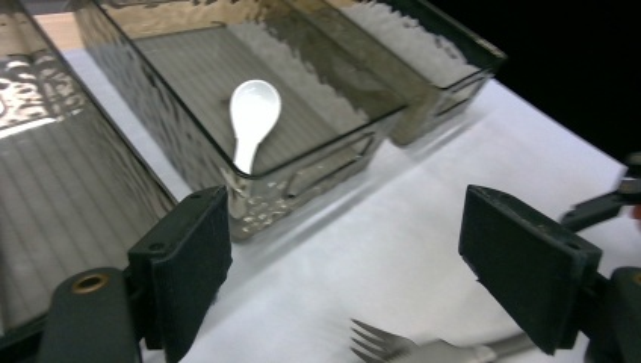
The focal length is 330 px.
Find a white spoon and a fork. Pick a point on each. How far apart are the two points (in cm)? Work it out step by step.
White spoon: pixel (254, 108), depth: about 28.7 cm
Fork: pixel (387, 347), depth: about 20.7 cm
Offset in the image plane: about 19.7 cm
Depth offset = 28.7 - 20.7 = 8.0 cm
Total distance = sqrt(offset in the image plane^2 + depth offset^2) = sqrt(19.7^2 + 8.0^2) = 21.3 cm
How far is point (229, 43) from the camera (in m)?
0.367
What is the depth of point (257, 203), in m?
0.194
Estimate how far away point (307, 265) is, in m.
0.231
